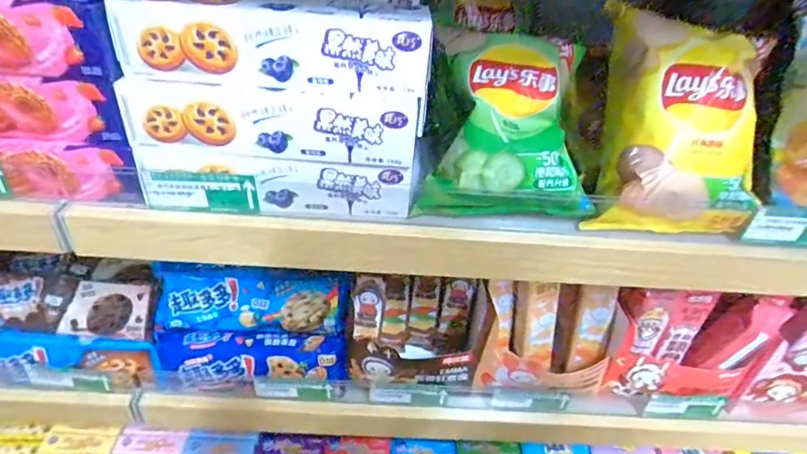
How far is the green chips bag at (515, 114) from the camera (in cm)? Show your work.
Edges: (503, 33), (503, 213)
Actual span ≈ 16.2 cm
Span in pixels = 213 - 33 = 180 px
Focal length ≈ 500 px
Depth = focal length * actual span / span in pixels = 500 * 16.2 / 180 = 45.0 cm
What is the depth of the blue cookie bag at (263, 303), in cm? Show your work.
Edges: (159, 295), (347, 301)
Actual span ≈ 22.5 cm
Span in pixels = sqrt((347 - 159)^2 + (301 - 295)^2) = 188 px
Depth = focal length * actual span / span in pixels = 500 * 22.5 / 188 = 59.8 cm
